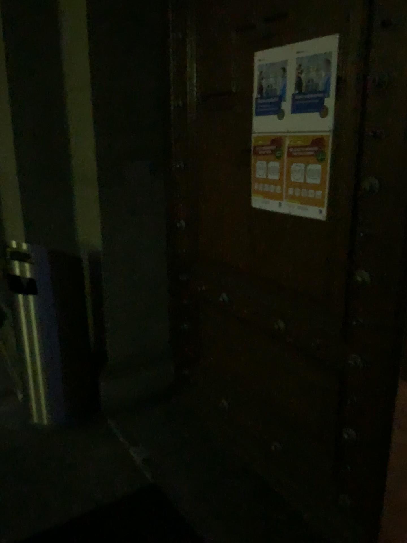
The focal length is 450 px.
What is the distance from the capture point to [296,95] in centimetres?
163

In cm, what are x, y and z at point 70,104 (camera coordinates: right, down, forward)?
(-72, -88, 247)

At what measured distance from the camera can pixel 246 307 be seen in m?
2.11

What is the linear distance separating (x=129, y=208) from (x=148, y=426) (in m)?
1.18

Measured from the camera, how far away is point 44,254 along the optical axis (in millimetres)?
2211

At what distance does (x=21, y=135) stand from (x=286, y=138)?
166 cm

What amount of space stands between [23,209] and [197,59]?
1.38 m

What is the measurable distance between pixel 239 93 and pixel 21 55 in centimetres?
135

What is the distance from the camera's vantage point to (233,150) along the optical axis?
6.57ft

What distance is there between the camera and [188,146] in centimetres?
232

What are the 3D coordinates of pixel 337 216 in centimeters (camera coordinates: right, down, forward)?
(47, -17, 159)

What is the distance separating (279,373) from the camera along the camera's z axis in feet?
6.48

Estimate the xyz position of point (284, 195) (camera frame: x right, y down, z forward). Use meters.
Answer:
(0.32, -0.27, 1.77)

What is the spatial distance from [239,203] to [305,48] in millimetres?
684

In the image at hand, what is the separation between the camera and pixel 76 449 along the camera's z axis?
230 centimetres

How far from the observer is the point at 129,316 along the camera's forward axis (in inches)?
102

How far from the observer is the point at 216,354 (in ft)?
7.93

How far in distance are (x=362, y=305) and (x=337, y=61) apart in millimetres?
805
